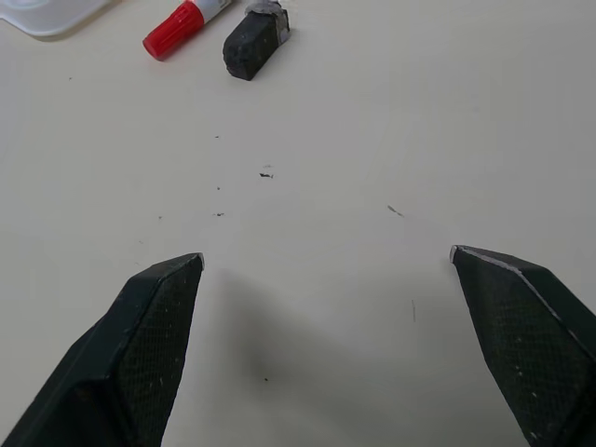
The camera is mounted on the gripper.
How far is the surface at (x=46, y=20) from me, looking through this camera (cm)? Digits only.
21.0
Out of the surface at (x=155, y=229) and the surface at (x=270, y=405), which one is the farther away?
surface at (x=155, y=229)
Guess how far the surface at (x=220, y=72) is from the lens. In cm, please. Digits only.
17.7
What is the distance between the camera and the surface at (x=322, y=312) (cm)? Digits only.
11.2
Depth to the surface at (x=178, y=302), please. In cm, please. Digits only.
8.2
Compute the norm of the vector from the surface at (x=178, y=302) to the surface at (x=46, y=20). In cm, please. Digits only.
21.9
